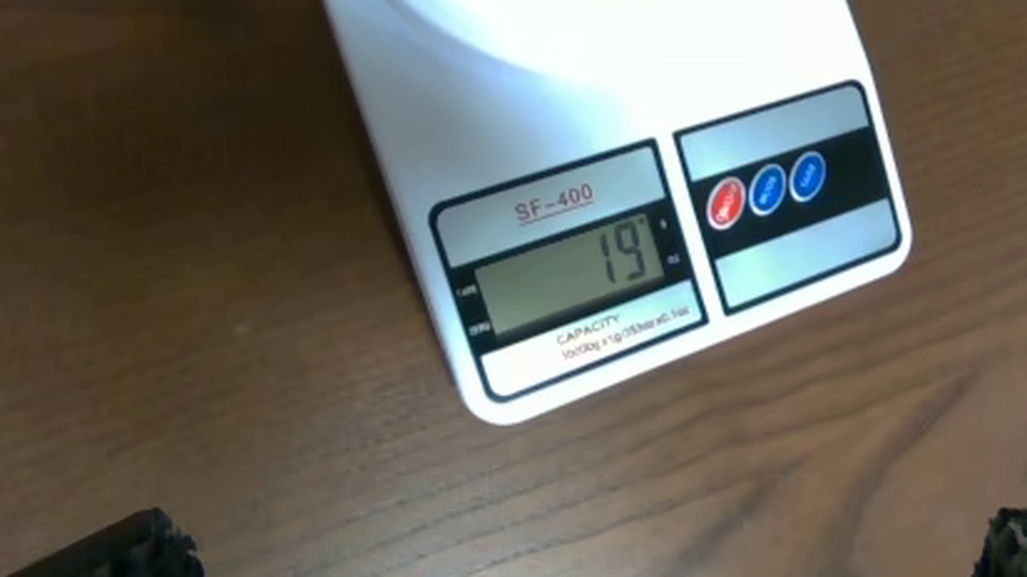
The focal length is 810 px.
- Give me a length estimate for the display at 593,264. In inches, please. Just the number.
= 2.0
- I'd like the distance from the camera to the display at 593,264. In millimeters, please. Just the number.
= 223
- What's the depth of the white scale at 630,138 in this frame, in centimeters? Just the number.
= 22.6
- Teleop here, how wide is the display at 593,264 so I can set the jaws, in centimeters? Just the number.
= 1.8
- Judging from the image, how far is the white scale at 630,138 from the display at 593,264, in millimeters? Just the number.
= 37
